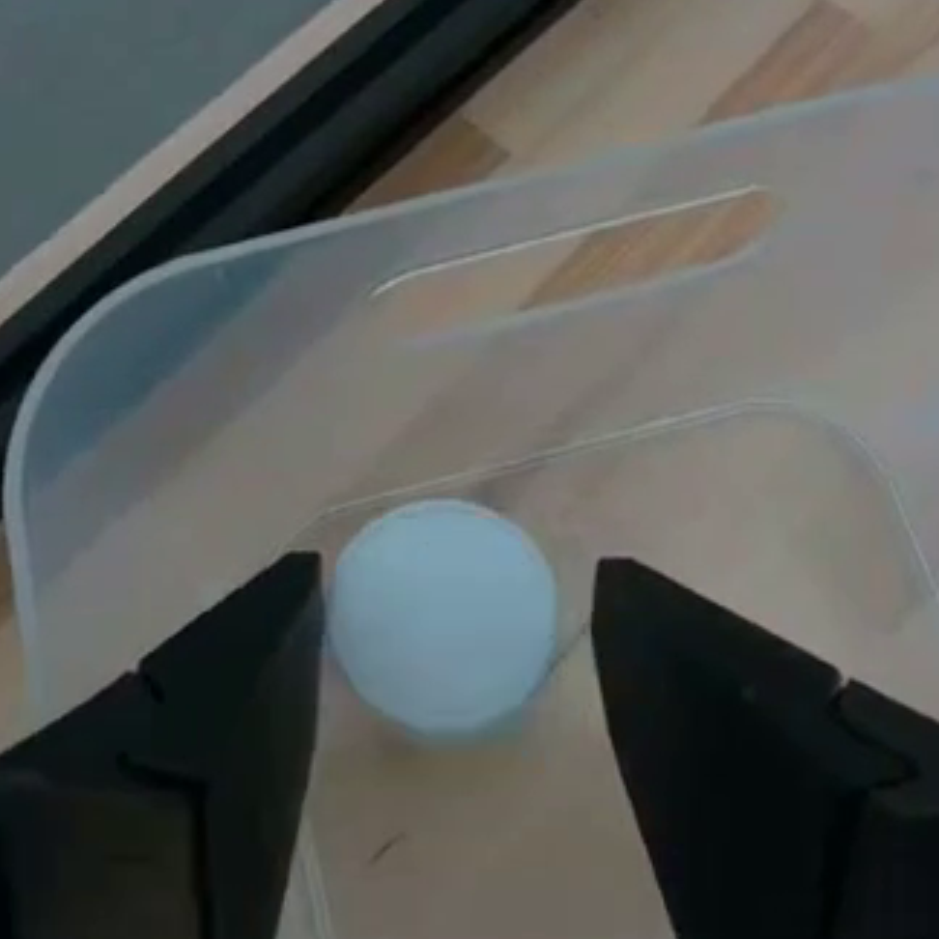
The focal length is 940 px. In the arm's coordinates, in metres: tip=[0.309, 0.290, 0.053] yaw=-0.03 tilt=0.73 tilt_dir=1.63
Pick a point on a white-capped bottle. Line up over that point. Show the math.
White-capped bottle: at (441, 612)
Where the gripper would land: (476, 610)
Error right in the picture ≈ -0.004 m
Error up in the picture ≈ -0.002 m
Picture right, in the arm's axes = (cos(yaw), sin(yaw)) = (cos(-0.03), sin(-0.03)) = (1.000, -0.030)
Picture up, in the arm's axes = (-sin(yaw), cos(yaw)) = (0.030, 1.000)
Move = error right × picture right + error up × picture up = -0.004 × (1.000, -0.030) + (-0.002) × (0.030, 1.000) = (-0.004, -0.002) m
Target = tip + move = (0.309, 0.290) + (-0.004, -0.002) = (0.305, 0.288) m
Length of the move = √((-0.004)² + (-0.002)²) = 0.004 m
Already lined up (within 0.02 m)? 0.004 < 0.02, so yes
